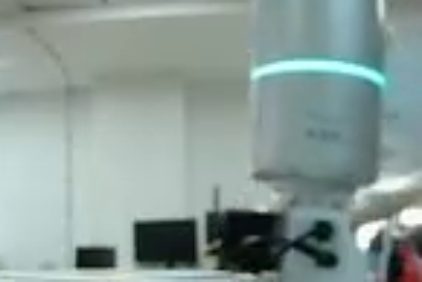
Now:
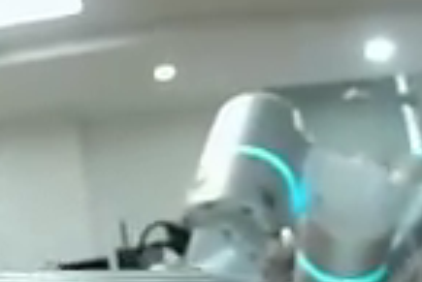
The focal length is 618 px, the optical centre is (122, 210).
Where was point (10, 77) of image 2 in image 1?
[119, 31]
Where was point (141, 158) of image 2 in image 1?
[241, 125]
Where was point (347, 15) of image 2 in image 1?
out of view
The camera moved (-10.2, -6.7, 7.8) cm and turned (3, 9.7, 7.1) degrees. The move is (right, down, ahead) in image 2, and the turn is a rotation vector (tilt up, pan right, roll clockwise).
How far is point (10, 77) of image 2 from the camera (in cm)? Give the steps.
Same point in image 1: (119, 31)
Lens distortion: too large to triangulate
Depth by eye ≈ 419.3 cm
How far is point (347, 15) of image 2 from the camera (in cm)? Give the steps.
Same point in image 1: out of view, so can't triangulate
Depth by eye ≈ 412.2 cm
